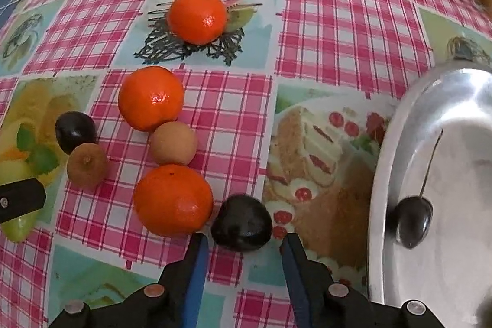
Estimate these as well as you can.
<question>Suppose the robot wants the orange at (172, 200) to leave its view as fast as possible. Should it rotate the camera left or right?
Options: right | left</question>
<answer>right</answer>
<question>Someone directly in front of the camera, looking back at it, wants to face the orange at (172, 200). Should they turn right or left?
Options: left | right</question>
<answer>right</answer>
